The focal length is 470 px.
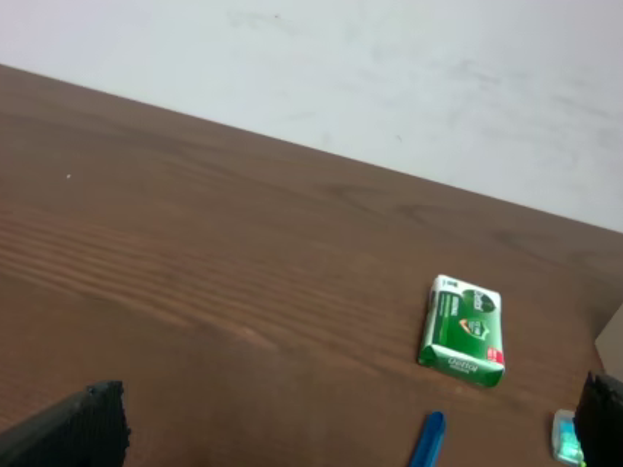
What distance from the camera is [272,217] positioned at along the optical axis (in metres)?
0.463

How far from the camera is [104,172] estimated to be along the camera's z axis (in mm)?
470

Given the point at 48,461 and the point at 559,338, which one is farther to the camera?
the point at 559,338

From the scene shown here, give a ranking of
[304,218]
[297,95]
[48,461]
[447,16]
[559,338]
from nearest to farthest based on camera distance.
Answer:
[48,461]
[559,338]
[304,218]
[447,16]
[297,95]

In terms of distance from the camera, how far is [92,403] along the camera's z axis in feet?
0.281

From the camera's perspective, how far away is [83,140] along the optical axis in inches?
20.29

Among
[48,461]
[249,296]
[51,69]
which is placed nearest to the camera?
[48,461]

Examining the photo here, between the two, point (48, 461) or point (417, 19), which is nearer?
point (48, 461)

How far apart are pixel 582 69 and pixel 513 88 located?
7.7 centimetres

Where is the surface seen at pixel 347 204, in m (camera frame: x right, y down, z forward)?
(0.040, -0.032, 0.516)

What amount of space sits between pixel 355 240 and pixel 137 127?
301mm

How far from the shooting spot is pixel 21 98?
571 millimetres

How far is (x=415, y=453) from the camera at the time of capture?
273 millimetres

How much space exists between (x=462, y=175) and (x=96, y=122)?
17.60 inches

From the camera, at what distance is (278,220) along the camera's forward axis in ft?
1.512

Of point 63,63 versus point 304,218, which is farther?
point 63,63

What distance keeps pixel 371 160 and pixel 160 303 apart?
362mm

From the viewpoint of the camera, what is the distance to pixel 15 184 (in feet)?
1.395

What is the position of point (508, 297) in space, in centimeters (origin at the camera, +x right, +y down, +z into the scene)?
(18.5, 6.0, 43.1)

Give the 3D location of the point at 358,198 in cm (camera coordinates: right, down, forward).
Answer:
(5.4, -3.9, 53.1)

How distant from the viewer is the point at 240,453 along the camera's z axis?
0.259 metres

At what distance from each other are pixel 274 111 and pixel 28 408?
0.440 meters

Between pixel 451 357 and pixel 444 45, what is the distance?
368 millimetres
